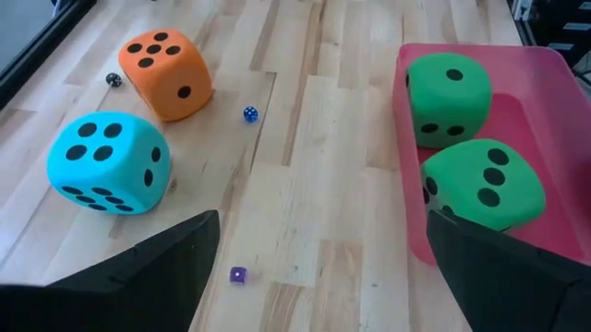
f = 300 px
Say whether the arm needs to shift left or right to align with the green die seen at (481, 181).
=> That's right.
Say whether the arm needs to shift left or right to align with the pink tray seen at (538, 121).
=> That's right.
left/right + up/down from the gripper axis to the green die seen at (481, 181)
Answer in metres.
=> Move the gripper 0.139 metres to the right and 0.037 metres down.
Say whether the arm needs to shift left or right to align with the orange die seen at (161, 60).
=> That's left.
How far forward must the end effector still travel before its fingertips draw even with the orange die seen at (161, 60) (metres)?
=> 0.251 metres along the approach axis.
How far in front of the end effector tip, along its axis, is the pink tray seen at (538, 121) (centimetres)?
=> 26.6 centimetres along the approach axis.
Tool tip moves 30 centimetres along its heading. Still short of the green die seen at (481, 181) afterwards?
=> No
